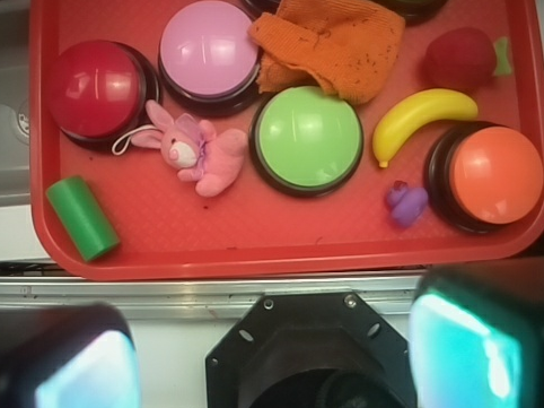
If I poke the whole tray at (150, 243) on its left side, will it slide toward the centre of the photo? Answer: yes
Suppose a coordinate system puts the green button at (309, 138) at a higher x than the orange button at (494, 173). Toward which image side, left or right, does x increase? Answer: left
